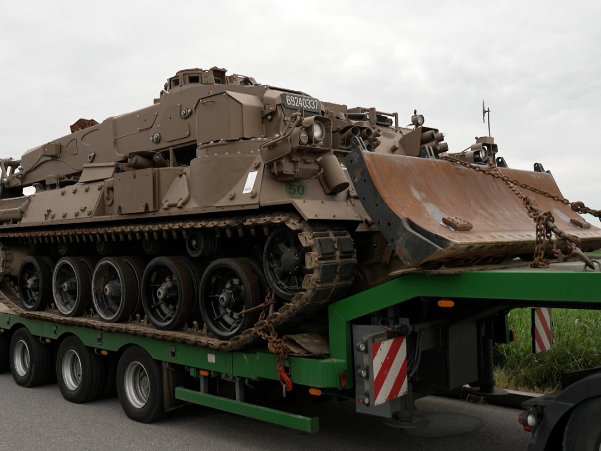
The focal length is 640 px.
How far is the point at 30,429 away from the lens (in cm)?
736

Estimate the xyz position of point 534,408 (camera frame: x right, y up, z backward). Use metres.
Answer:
(1.58, -1.23, -4.37)

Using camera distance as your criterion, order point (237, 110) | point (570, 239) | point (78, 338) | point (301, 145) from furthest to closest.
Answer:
1. point (78, 338)
2. point (237, 110)
3. point (301, 145)
4. point (570, 239)

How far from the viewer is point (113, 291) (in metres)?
8.25

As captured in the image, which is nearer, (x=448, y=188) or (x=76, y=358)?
(x=448, y=188)

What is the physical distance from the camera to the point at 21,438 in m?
7.01

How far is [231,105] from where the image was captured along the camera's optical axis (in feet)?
23.6

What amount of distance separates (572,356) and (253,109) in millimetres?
5025

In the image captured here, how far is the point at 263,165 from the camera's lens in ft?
20.4

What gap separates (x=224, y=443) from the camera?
266 inches

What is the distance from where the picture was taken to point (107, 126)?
9.64 metres

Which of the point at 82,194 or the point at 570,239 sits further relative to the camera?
the point at 82,194

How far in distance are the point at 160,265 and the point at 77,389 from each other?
2560 mm

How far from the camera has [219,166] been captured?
22.0 ft

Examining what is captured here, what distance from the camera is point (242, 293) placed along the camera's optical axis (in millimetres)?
6535

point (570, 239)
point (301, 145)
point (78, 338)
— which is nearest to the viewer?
point (570, 239)

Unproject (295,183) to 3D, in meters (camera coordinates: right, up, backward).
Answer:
(-0.05, 0.41, -6.25)

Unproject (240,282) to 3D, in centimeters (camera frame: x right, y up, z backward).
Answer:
(-62, -59, -659)

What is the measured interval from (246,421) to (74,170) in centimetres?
531

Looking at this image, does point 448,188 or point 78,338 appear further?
point 78,338

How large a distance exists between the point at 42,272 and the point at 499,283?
23.8 ft

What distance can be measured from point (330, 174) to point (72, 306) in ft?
15.7

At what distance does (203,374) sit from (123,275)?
1.82 meters
